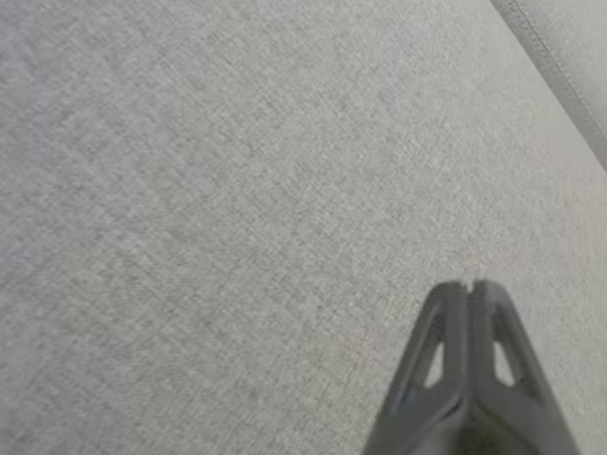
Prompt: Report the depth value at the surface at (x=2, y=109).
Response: About 159mm

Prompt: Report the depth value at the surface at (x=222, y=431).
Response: About 163mm

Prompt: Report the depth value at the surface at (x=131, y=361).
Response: About 157mm

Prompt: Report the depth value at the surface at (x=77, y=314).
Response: About 153mm

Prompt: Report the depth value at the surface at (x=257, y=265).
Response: About 186mm

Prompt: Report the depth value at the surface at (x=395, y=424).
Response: About 75mm

